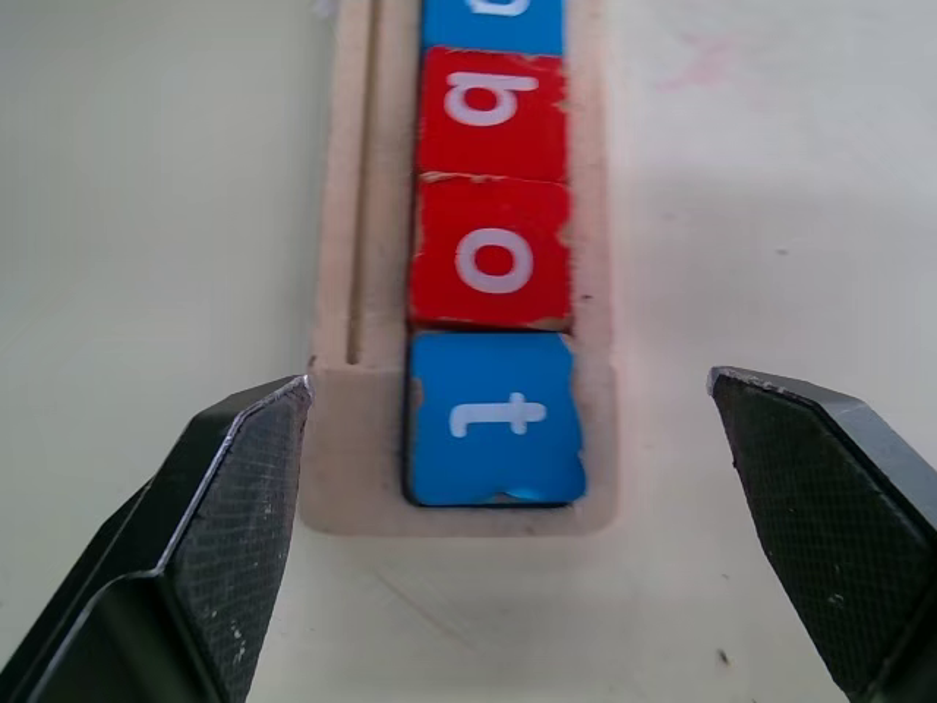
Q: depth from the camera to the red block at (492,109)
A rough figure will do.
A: 5 inches.
